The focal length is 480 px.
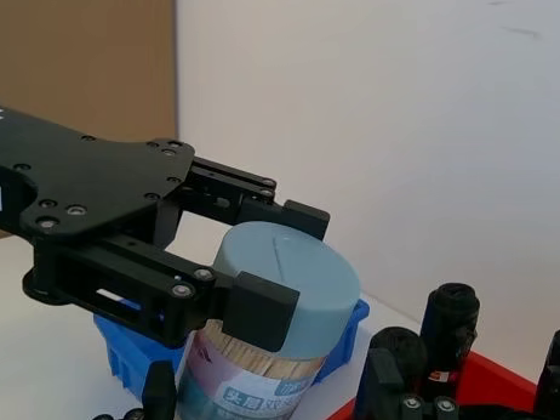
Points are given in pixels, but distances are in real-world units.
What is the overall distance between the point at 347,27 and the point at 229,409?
0.528 m

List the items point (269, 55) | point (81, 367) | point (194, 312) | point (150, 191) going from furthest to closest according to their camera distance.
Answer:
point (269, 55) > point (81, 367) > point (150, 191) > point (194, 312)

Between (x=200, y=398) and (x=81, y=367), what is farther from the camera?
(x=81, y=367)

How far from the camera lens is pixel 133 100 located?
819 millimetres

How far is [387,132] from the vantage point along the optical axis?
22.90 inches

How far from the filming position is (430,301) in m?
0.387

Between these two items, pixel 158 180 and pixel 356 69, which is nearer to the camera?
pixel 158 180

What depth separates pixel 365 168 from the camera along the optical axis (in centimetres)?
61.8

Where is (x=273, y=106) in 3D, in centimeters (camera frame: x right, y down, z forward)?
(-1.0, -15.3, 70.8)

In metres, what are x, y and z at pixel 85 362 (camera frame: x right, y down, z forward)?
(-0.208, 0.163, 0.496)

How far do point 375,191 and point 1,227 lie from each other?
0.511 meters

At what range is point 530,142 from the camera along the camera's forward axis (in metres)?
0.470

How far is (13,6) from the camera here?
648 mm

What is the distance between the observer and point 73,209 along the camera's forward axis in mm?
133

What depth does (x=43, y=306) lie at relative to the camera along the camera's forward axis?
1.888 feet

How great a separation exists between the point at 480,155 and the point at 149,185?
434 millimetres

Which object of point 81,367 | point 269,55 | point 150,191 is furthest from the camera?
point 269,55

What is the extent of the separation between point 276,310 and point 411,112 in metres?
0.472

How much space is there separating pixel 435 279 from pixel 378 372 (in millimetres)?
461

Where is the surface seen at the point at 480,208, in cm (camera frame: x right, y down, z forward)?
(21.5, -0.2, 52.1)

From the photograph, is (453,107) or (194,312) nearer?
(194,312)

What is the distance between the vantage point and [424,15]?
515 millimetres

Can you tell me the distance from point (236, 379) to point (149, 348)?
0.405m
